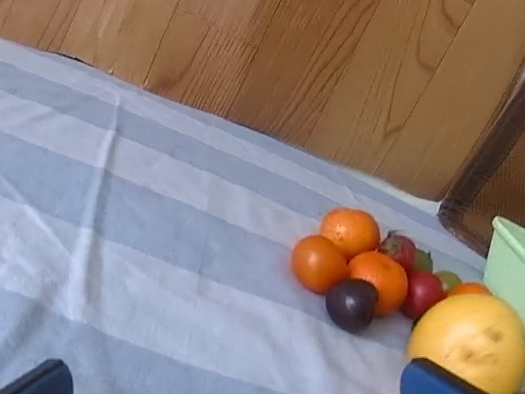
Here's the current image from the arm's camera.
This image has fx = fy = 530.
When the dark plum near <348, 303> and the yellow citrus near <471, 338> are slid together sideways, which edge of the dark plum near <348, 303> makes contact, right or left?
right

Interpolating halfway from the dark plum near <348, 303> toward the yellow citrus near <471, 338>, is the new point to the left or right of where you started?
right

